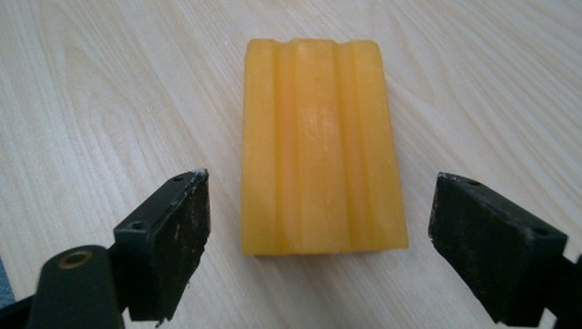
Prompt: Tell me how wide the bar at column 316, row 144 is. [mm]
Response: 71

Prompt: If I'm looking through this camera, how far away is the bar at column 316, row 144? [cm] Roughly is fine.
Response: 14

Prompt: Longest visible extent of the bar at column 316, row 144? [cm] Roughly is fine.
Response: 11

